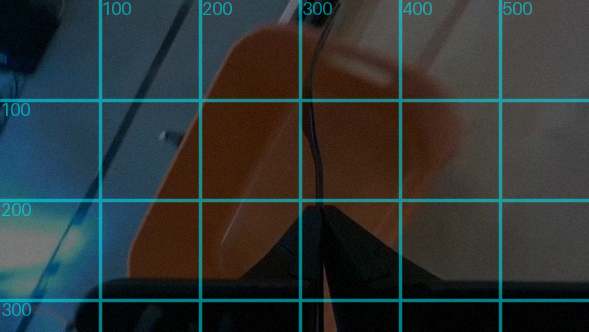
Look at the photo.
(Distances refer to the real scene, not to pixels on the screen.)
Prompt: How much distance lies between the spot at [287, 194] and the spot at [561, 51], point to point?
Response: about 204 mm

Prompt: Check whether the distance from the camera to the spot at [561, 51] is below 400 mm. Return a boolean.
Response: true

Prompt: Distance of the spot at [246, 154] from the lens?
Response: about 240 mm

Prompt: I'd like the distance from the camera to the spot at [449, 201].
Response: about 199 mm

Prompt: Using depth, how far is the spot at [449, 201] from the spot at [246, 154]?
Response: about 152 mm

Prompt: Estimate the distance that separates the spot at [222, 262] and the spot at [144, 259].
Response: about 66 mm

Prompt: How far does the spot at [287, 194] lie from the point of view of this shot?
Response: about 241 mm

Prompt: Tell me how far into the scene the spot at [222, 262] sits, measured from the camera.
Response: about 249 mm

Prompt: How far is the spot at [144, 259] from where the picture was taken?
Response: about 200 mm

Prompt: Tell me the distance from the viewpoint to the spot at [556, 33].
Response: about 186 mm

